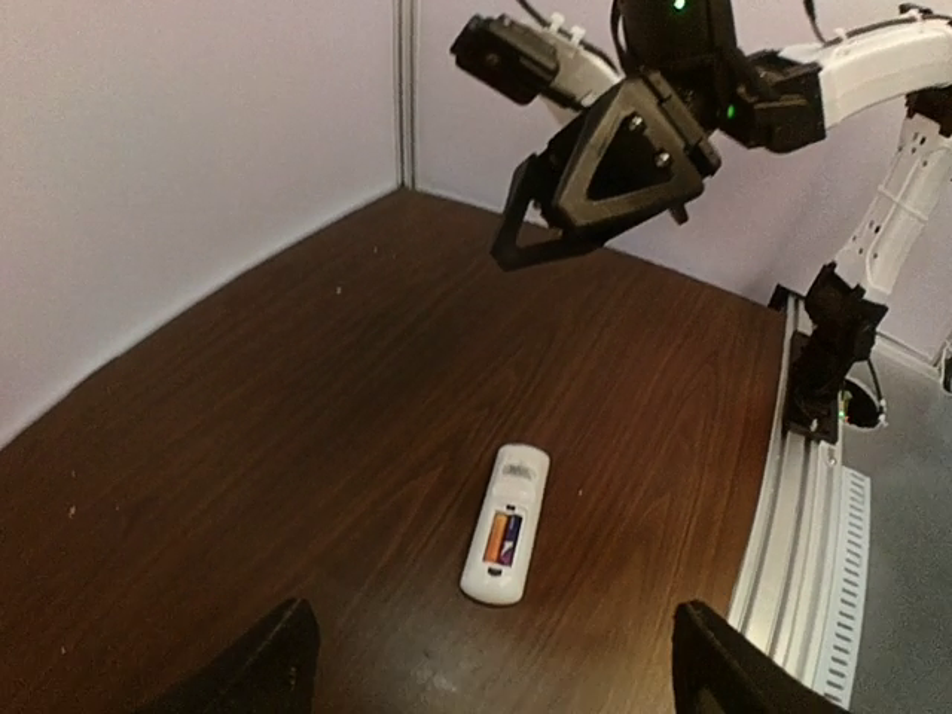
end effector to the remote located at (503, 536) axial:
21.4 centimeters.
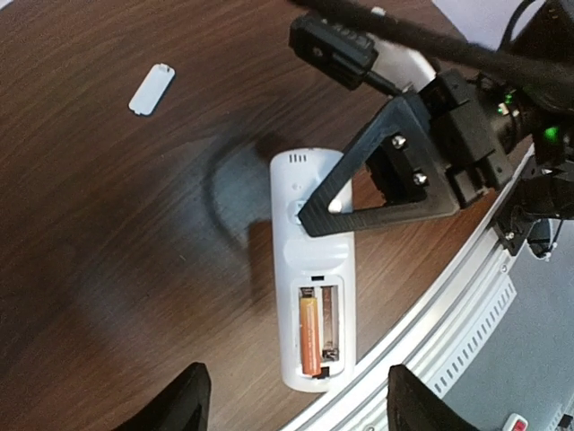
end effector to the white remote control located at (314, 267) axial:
7.0 centimeters.
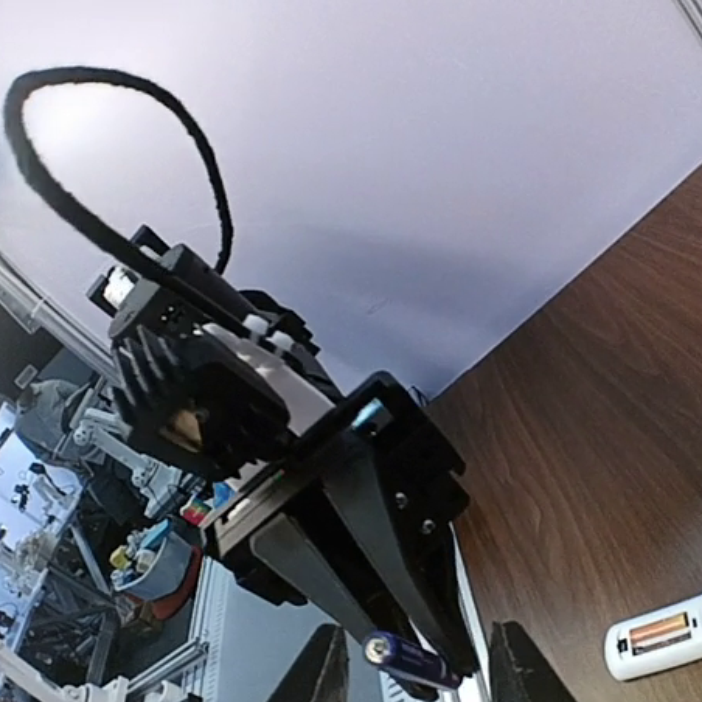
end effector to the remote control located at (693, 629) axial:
13.4 centimeters.
